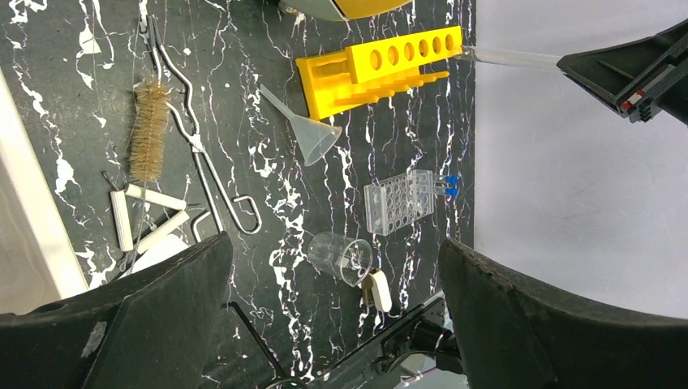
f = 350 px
The brown brush seen at [149, 133] is how far from the camera?
=> 307 millimetres.
Work out how long the brown brush seen at [149, 133] is.
=> Looks like 95 millimetres.
